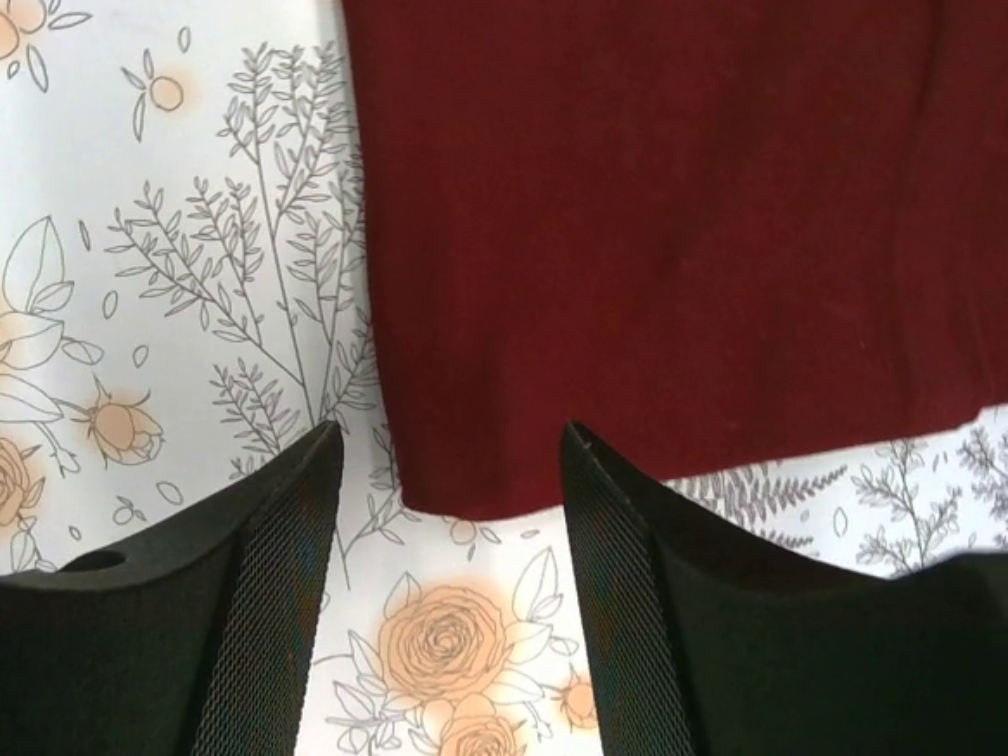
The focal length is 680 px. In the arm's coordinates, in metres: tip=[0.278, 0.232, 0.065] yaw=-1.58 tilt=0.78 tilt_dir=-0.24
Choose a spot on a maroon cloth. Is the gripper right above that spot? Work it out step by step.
Maroon cloth: pixel (687, 180)
Spot straight below the gripper: (415, 398)
Gap right in the picture ≈ 0.079 m
Gap up in the picture ≈ 0.063 m
Picture right, in the arm's axes = (cos(yaw), sin(yaw)) = (cos(-1.58), sin(-1.58)) = (-0.009, -1.000)
Picture up, in the arm's axes = (-sin(yaw), cos(yaw)) = (1.000, -0.009)
Move = gap right × picture right + gap up × picture up = 0.079 × (-0.009, -1.000) + 0.063 × (1.000, -0.009) = (0.062, -0.080) m
Target = tip + move = (0.278, 0.232) + (0.062, -0.080) = (0.340, 0.152) m
Distance to move = √(0.062² + (-0.080)²) = 0.101 m
Lined up (within 0.02 m)? 0.101 ≥ 0.02, so no
